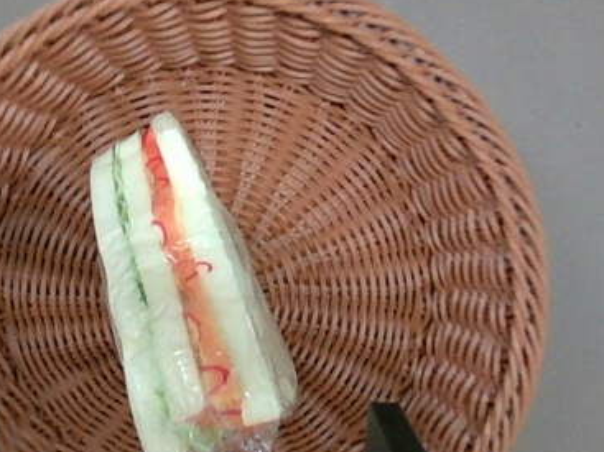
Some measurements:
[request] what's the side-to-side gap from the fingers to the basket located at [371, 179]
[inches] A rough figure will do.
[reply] Approximately 3 in to the right.
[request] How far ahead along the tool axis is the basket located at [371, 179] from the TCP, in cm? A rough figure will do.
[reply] Roughly 15 cm.
